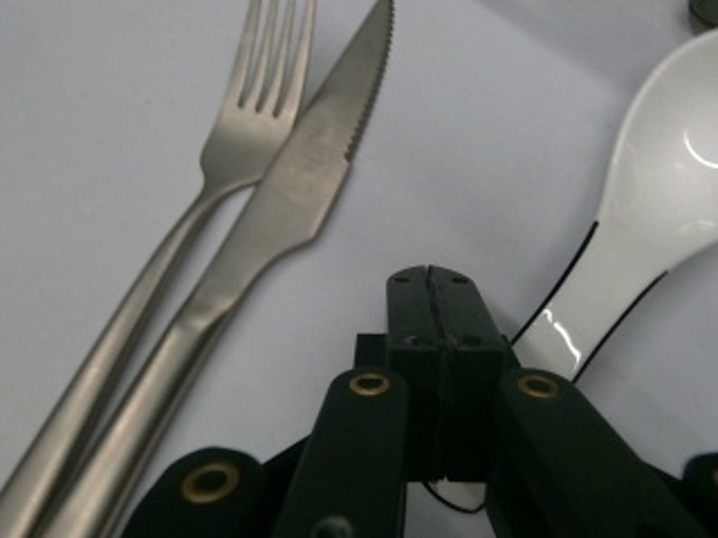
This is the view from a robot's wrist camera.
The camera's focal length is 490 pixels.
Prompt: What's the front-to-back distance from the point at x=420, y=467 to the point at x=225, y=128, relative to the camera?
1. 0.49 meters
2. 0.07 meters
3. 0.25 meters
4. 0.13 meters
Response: 2. 0.07 meters

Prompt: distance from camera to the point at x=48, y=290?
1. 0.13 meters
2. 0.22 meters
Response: 1. 0.13 meters

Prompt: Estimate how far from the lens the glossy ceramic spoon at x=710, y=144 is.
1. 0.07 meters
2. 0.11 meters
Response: 2. 0.11 meters

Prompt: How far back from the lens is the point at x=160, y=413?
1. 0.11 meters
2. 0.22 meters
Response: 1. 0.11 meters

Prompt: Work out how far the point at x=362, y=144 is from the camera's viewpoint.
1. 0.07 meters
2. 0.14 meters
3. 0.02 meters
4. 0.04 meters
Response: 2. 0.14 meters

